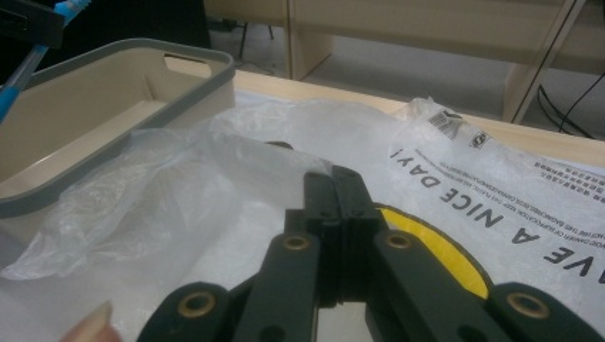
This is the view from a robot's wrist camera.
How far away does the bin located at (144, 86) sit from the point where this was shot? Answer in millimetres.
About 451 millimetres
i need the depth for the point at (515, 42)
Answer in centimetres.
About 132.8 centimetres
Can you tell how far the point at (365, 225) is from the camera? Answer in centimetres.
About 7.8 centimetres
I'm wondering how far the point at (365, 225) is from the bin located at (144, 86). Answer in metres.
About 0.467 metres
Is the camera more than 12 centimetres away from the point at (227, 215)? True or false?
True
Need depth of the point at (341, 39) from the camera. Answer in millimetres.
About 2540 millimetres
